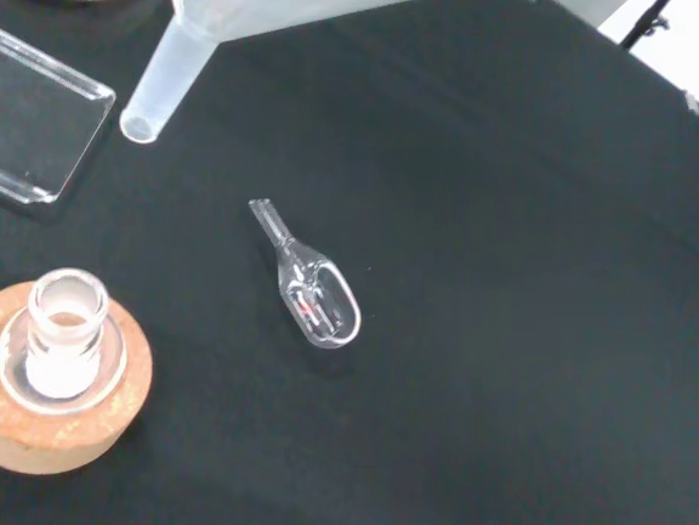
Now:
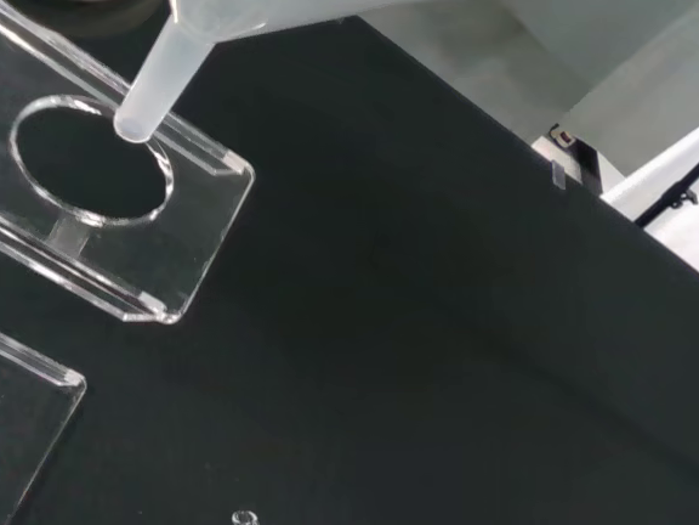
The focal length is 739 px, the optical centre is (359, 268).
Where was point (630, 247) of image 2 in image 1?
[598, 49]
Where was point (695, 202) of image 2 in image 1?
[667, 27]
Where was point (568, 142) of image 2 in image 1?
hidden
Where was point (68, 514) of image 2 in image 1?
[114, 184]
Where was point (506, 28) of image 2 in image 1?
out of view
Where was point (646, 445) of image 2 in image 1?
[612, 199]
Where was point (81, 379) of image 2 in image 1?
[111, 93]
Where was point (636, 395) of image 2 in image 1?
[603, 162]
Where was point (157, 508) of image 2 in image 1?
[185, 190]
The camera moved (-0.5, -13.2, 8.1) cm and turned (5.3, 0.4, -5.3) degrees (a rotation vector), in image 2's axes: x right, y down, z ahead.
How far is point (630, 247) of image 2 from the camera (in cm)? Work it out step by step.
Match in image 1: (598, 49)
Lens distortion: small
Corrected for the turn = (598, 49) rotated by (-5.3, -0.4, 5.3) degrees = (603, 144)
Parallax in y = 144 − 247 = -103 px
Pixels from centre = 144 − 268 = -124 px
Depth = (focal length × move down − pixels from centre × move ahead) / parallax = (739 × (-13.2) − (-124) × 8.1) / (-103) = (-9754.8 − (-1004.4)) / (-103) = -8750.4 / (-103) = 85.0 cm
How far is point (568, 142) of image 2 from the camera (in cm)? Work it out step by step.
Match in image 1: hidden, so can't triangulate
Depth ≈ 276.4 cm
